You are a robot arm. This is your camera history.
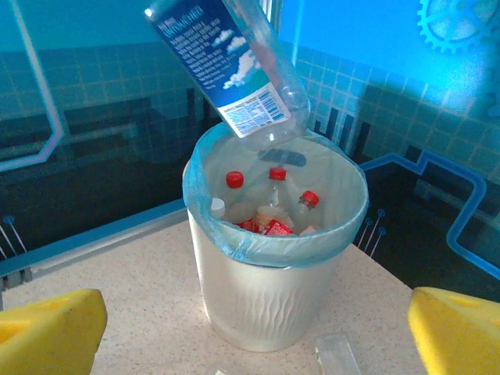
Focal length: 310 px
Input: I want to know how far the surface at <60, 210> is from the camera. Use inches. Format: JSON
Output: {"answer_in": 26.9}
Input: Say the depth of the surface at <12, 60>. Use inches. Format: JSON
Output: {"answer_in": 19.8}
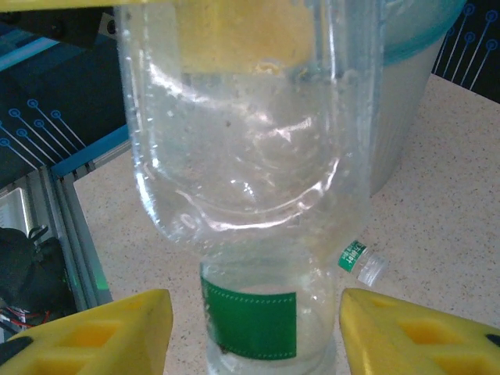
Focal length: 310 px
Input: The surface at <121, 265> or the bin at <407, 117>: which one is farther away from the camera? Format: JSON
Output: {"answer": "surface at <121, 265>"}
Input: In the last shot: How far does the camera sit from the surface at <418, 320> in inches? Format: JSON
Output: {"answer_in": 2.8}
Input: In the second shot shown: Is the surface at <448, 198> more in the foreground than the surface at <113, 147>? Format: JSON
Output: {"answer": true}
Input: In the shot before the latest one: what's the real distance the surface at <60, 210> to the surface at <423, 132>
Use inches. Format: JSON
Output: {"answer_in": 30.2}
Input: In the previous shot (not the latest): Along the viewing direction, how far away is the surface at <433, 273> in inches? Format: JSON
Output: {"answer_in": 24.0}
